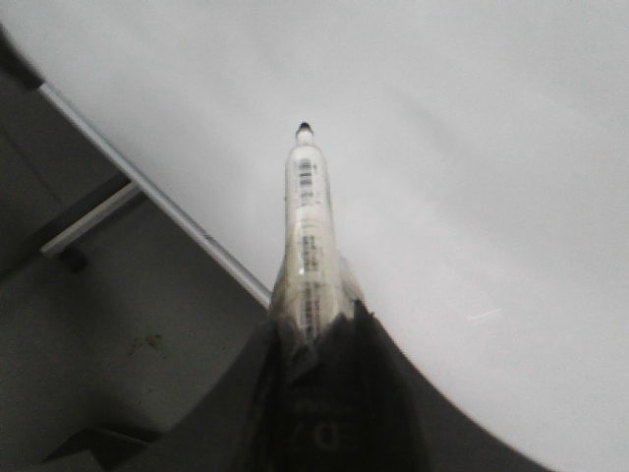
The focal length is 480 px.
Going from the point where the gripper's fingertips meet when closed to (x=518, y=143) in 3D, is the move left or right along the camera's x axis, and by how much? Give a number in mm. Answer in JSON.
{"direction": "right", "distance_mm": 112}

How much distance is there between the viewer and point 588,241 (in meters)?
0.260

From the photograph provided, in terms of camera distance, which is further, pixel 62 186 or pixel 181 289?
pixel 62 186

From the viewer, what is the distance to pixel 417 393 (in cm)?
7.9

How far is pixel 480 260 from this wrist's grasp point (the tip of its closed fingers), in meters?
0.208

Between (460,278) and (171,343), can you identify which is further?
(171,343)

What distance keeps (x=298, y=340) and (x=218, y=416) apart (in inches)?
1.09

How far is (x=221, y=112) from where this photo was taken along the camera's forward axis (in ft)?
1.334

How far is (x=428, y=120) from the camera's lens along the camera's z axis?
0.979ft

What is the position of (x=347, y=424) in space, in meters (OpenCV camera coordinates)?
(0.005, 0.029, 0.071)

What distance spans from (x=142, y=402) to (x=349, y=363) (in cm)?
105.4

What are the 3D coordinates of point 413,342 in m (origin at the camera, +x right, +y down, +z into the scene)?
(0.072, 0.084, 0.344)

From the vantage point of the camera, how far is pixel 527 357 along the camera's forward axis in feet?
0.958

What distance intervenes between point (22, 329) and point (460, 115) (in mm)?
1165

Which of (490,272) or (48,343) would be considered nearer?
(490,272)

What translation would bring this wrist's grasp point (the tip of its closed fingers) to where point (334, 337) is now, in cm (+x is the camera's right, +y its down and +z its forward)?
(0.2, -0.8, -1.5)

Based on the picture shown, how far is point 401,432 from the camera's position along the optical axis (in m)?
0.070

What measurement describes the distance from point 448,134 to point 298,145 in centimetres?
11.5

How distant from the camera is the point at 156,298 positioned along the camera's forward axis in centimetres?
114.5

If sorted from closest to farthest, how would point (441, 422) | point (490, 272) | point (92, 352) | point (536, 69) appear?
point (441, 422), point (536, 69), point (490, 272), point (92, 352)

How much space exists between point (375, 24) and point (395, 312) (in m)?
0.194

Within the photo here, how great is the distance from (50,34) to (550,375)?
0.562 m

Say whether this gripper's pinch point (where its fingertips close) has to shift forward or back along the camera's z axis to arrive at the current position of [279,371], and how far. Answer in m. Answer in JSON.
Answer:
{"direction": "back", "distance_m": 0.026}

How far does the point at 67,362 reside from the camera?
3.517ft

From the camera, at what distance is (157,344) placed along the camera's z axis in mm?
1085

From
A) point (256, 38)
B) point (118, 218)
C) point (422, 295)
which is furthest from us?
point (118, 218)

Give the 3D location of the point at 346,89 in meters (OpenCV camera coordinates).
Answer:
(0.024, -0.091, 0.329)
